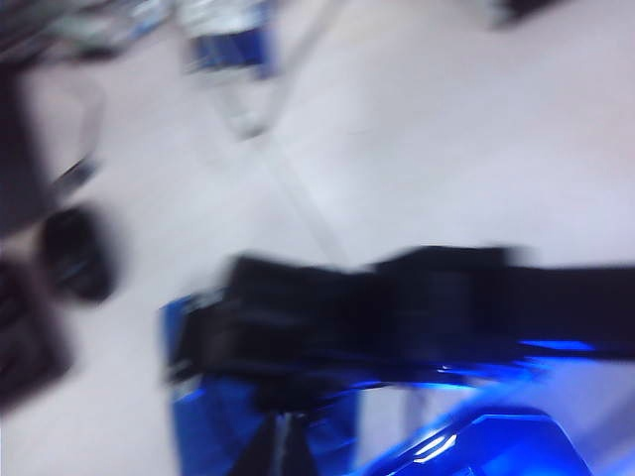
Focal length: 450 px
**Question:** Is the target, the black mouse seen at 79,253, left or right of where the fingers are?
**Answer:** Left

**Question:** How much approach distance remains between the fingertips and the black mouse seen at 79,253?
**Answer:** Around 0.309 metres

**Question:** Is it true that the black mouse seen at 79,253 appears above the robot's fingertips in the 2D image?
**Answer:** Yes

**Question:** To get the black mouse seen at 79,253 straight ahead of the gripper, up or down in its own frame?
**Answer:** Down

